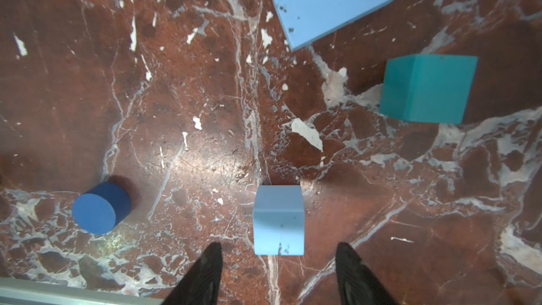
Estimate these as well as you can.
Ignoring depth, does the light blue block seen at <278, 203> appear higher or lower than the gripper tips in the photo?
higher

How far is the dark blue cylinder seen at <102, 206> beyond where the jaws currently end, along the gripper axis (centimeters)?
4.2 cm

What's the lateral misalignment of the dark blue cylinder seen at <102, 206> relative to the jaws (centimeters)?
11.5 cm to the left

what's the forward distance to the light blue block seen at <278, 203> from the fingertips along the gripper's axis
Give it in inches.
1.2 in

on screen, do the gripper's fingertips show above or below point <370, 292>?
above

